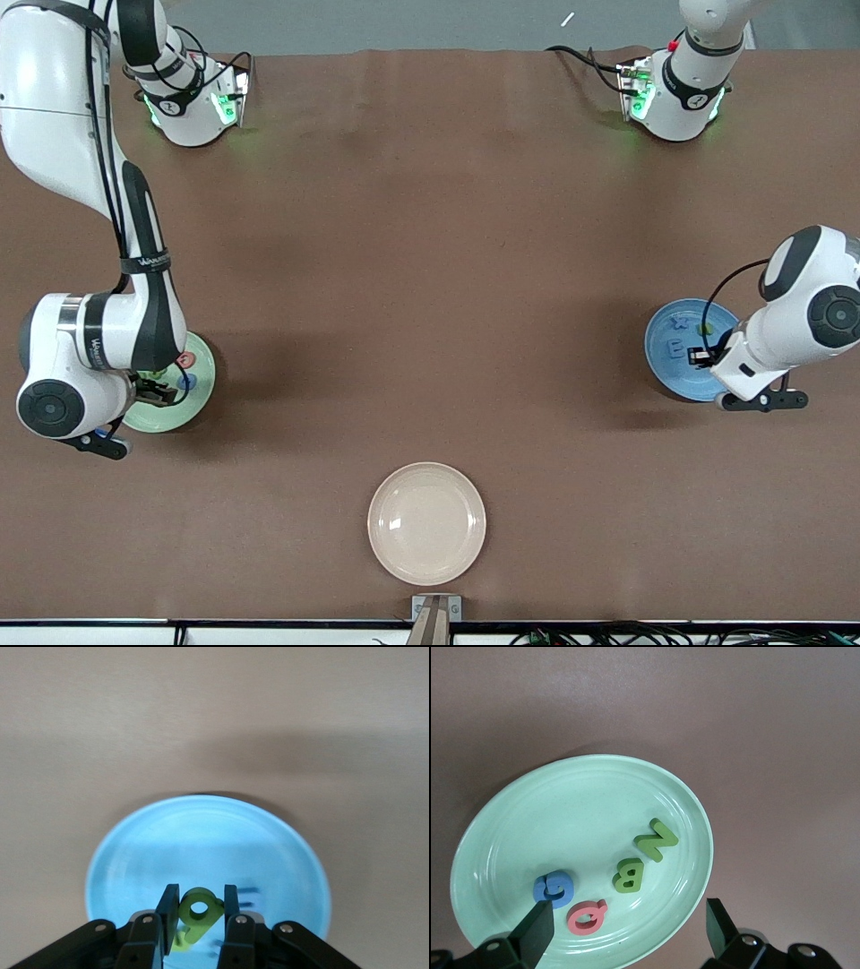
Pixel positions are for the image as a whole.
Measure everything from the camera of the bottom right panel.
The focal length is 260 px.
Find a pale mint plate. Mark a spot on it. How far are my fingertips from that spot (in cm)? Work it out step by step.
Where the fingertips would meet: at (629, 903), depth ≈ 16.4 cm
Pale mint plate: at (565, 821), depth ≈ 20.0 cm
Forward = object depth - fingertip depth = 20.0 - 16.4 = 3.6 cm
Right of the fingertips ≈ -5.2 cm
Down from the fingertips ≈ -5.0 cm
Total distance = sqrt(forward^2 + right^2 + down^2) = sqrt(3.6^2 + (-5.2)^2 + (-5.0)^2) = 8.1 cm
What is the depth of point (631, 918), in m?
0.25
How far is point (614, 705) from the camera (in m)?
0.19
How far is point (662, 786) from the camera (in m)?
0.21
